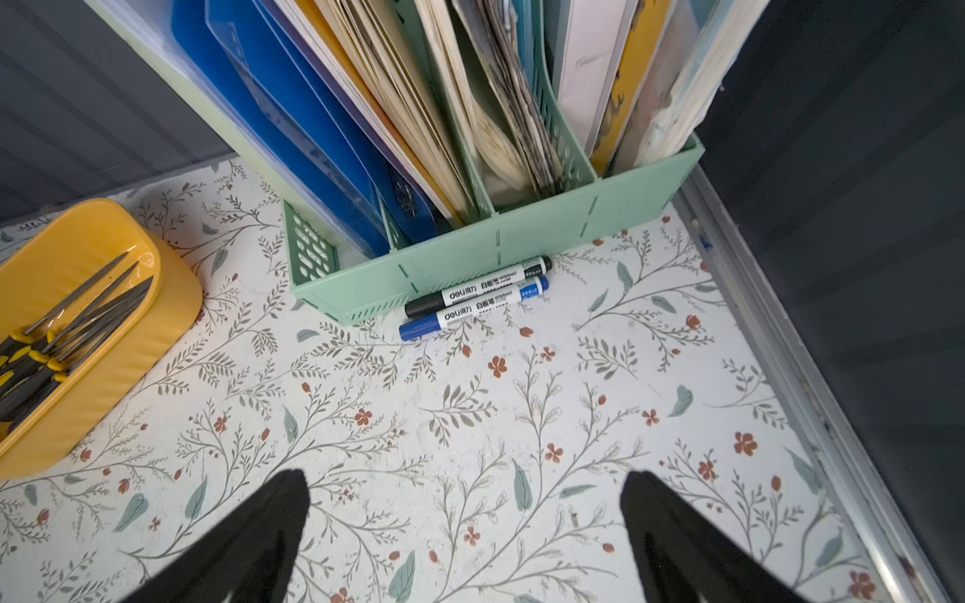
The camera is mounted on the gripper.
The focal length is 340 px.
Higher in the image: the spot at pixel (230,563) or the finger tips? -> In the image, the finger tips appear higher than the spot at pixel (230,563).
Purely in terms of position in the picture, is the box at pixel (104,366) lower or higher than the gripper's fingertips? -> The box at pixel (104,366) is higher in the picture.
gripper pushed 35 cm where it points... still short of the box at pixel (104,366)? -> No.
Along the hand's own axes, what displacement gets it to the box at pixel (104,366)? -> It's 12.8 in left, 3.9 in down and 6.9 in forward.
